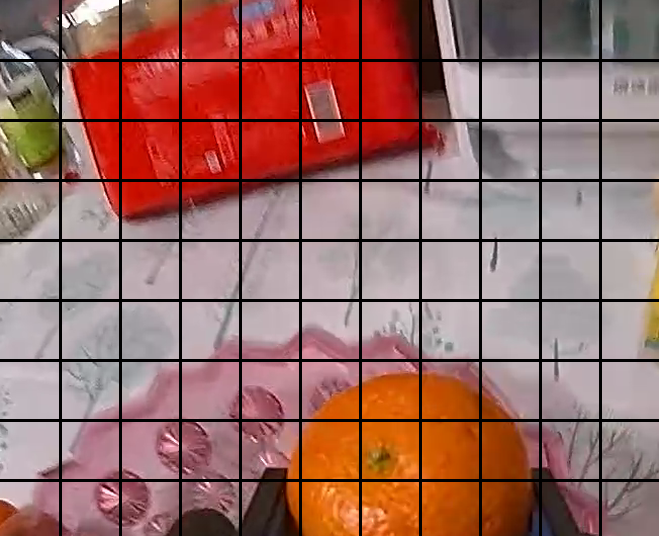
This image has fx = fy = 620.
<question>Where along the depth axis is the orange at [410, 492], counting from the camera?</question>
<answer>~9.2 centimetres</answer>
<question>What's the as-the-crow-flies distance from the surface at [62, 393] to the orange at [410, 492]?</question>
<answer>~39.9 centimetres</answer>
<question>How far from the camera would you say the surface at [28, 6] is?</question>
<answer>~68.5 centimetres</answer>
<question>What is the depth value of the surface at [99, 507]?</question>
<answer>~28.5 centimetres</answer>
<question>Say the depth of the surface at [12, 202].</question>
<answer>~61.6 centimetres</answer>
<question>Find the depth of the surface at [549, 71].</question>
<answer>~35.5 centimetres</answer>
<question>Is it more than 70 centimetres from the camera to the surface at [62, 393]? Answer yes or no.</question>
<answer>No</answer>
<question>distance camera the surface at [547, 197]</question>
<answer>~43.7 centimetres</answer>
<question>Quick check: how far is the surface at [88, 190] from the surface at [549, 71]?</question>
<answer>~49.6 centimetres</answer>
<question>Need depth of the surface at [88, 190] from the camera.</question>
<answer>~64.4 centimetres</answer>
